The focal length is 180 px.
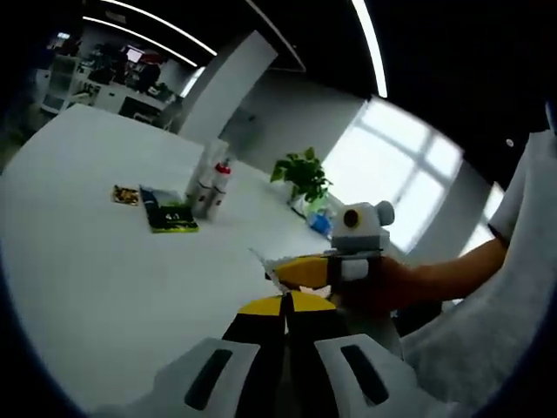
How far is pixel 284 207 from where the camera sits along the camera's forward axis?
3.327 feet

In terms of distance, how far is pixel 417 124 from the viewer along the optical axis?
6.344 ft

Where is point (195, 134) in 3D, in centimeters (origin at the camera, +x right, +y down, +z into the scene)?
(-136.1, -117.3, 251.5)

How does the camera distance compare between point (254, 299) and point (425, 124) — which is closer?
point (254, 299)

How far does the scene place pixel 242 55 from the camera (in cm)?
207.2

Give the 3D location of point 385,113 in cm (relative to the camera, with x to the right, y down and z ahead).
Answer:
(156.9, -143.9, 219.3)

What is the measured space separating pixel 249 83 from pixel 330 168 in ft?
6.39

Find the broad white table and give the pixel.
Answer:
[77,261]

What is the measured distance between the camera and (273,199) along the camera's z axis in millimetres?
1026

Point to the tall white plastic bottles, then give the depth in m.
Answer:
(210,178), 0.394 m

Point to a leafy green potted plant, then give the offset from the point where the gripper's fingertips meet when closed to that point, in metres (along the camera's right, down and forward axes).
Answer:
[301,176], offset (0.124, -0.253, 1.004)

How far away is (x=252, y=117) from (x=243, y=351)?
12.041ft

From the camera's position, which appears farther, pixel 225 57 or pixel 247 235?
pixel 225 57

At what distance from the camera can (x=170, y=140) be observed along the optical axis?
2.630 ft

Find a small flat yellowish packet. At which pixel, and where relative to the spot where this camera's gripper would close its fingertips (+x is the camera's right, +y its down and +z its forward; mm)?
[124, 196], offset (-328, -77, 160)

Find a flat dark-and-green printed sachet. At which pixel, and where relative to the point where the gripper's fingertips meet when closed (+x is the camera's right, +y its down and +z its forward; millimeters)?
[168,211], offset (-245, -46, 225)

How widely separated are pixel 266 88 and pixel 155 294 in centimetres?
402.8

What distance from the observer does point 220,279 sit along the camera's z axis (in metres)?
0.30

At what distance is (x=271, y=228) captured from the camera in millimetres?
658

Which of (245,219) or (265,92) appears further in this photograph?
(265,92)

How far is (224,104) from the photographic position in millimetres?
2518

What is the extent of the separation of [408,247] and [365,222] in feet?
7.65
